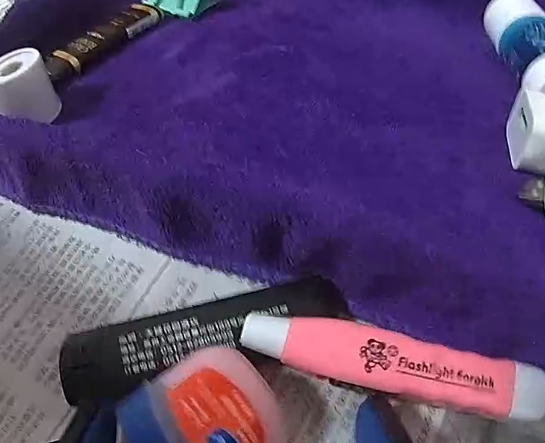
Prompt: In this image, is the point at <369, 59> over 5 inches away from the camera?
Response: yes

Prompt: How far from the camera would you say the point at <68, 169> is? Answer in a sentence.
Response: The distance between the lens and the point at <68, 169> is 5.7 inches.

Prompt: Which one is more in the foreground, the point at <469, 146> or the point at <48, 23>? Answer in a sentence.
Response: Checking the point at <469, 146> against the point at <48, 23>, the one with less depth is the point at <469, 146>.

Prompt: Please estimate how far the point at <48, 23> lies from the point at <469, 146>. Answer in a sentence.
Response: distance from the point at <48, 23> to the point at <469, 146> is roughly 8.9 inches

